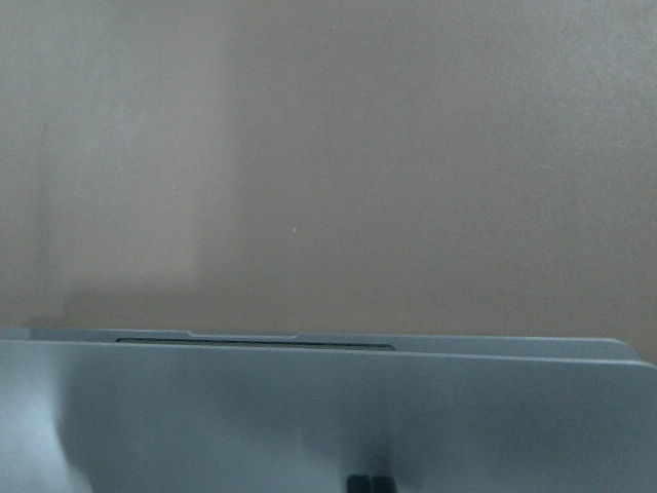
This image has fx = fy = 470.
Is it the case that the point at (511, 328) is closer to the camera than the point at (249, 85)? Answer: Yes.
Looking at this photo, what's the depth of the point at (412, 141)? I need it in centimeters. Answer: About 20.3 centimetres.
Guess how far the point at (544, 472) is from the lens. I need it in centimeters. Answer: About 17.0 centimetres.
